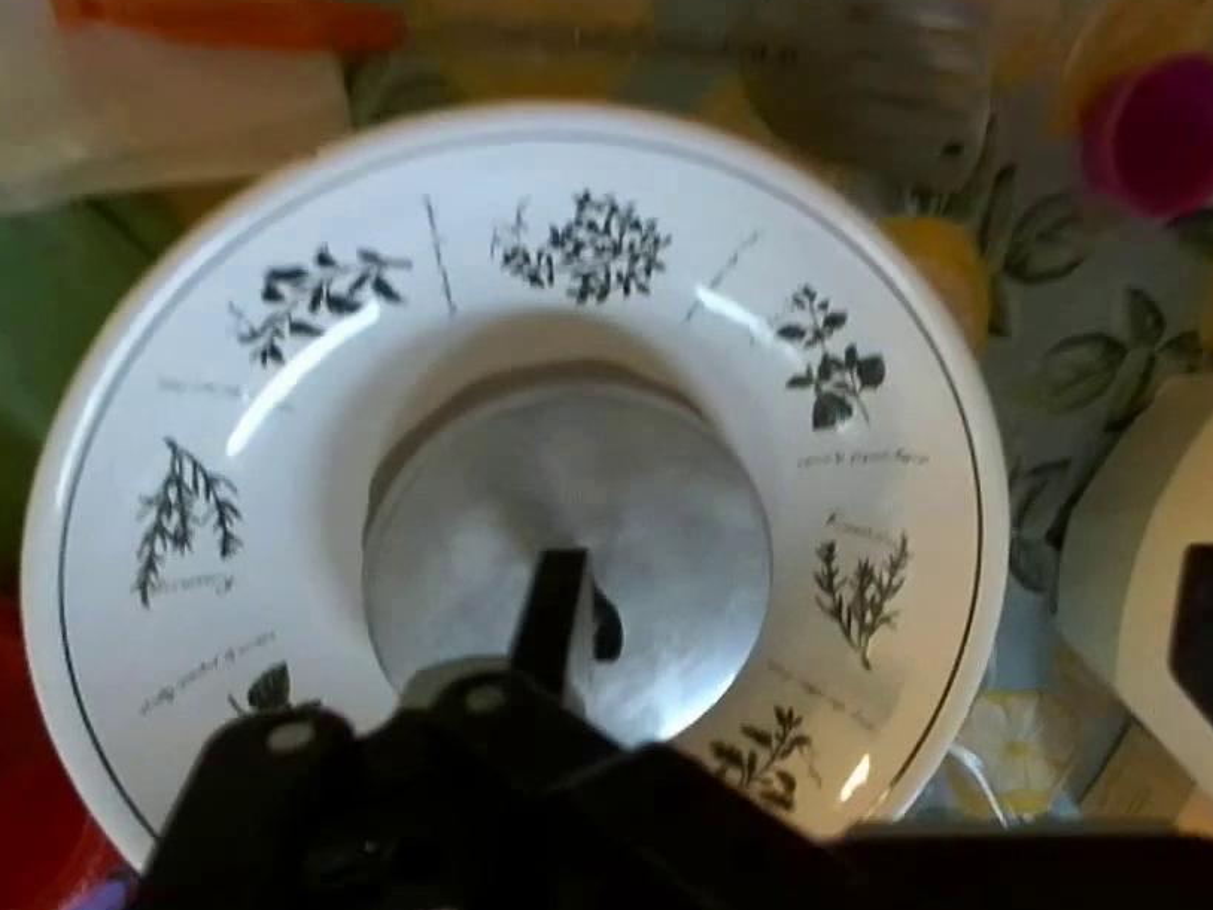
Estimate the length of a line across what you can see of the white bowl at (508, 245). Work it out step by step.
Physical size ≈ 31.3 cm
Edges: (32, 498), (1002, 456)
Apparent size = sqrt((1002 - 32)^2 + (498 - 456)^2) = 971 px
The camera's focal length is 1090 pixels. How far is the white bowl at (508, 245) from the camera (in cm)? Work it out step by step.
Depth = focal length * physical size / apparent size = 1090 * 31.3 / 971 = 35.1 cm
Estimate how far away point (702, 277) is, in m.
0.395
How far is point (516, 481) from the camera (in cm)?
41.2
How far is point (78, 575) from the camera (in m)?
0.340
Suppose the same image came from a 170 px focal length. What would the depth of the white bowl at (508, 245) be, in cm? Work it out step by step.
Depth = focal length * physical size / apparent size = 170 * 31.3 / 971 = 5.5 cm
